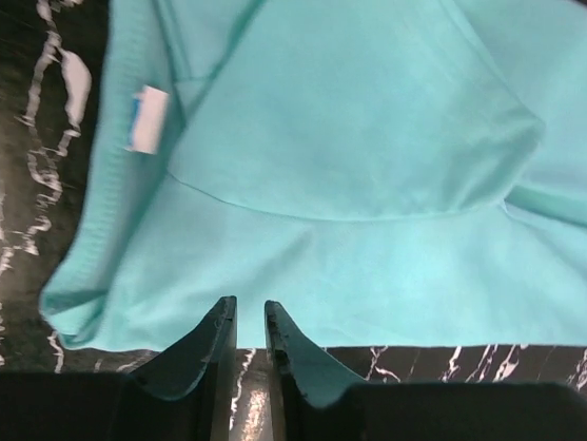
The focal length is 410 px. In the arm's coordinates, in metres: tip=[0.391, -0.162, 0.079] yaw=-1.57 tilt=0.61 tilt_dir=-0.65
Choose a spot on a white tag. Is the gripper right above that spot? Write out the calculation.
White tag: pixel (150, 100)
Going straight down, the gripper lands at: (210, 260)
Offset right in the image ~ -0.021 m
Offset up in the image ~ 0.069 m
Image right, in the arm's axes = (cos(yaw), sin(yaw)) = (cos(-1.57), sin(-1.57)) = (0.001, -1.000)
Image up, in the arm's axes = (-sin(yaw), cos(yaw)) = (1.000, 0.001)
Move = offset right * image right + offset up * image up = -0.021 * (0.001, -1.000) + 0.069 * (1.000, 0.001) = (0.069, 0.021) m
Target = tip + move = (0.391, -0.162) + (0.069, 0.021) = (0.460, -0.141) m
Length of the move = sqrt(0.069**2 + 0.021**2) = 0.072 m
Lined up (within 0.02 m)? 0.072 >= 0.02, so no
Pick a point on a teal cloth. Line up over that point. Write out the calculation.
Teal cloth: pixel (372, 166)
Going straight down, the gripper lands at: (210, 260)
Offset right in the image ~ 0.082 m
Offset up in the image ~ 0.040 m
Image right, in the arm's axes = (cos(yaw), sin(yaw)) = (cos(-1.57), sin(-1.57)) = (0.001, -1.000)
Image up, in the arm's axes = (-sin(yaw), cos(yaw)) = (1.000, 0.001)
Move = offset right * image right + offset up * image up = 0.082 * (0.001, -1.000) + 0.040 * (1.000, 0.001) = (0.040, -0.082) m
Target = tip + move = (0.391, -0.162) + (0.040, -0.082) = (0.431, -0.244) m
Length of the move = sqrt(0.040**2 + (-0.082)**2) = 0.091 m
Lined up before moving (within 0.02 m)? 0.091 >= 0.02, so no
